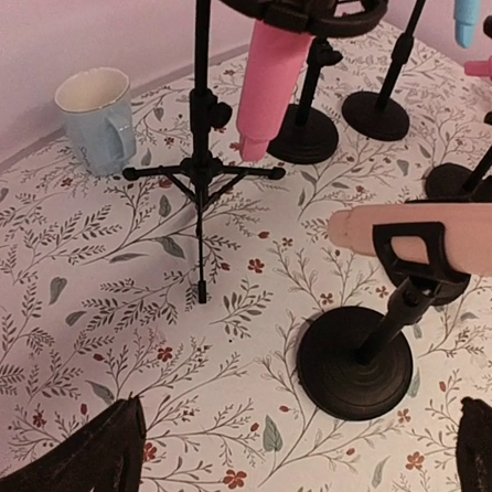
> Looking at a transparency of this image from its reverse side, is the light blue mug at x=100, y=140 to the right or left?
right
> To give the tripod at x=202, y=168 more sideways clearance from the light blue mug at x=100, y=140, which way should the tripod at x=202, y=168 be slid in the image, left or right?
right
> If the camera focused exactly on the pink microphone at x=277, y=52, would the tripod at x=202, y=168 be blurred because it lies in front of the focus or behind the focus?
behind the focus
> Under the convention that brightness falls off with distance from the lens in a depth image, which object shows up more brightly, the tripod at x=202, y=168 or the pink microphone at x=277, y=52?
the pink microphone
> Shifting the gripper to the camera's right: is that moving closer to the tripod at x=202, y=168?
no
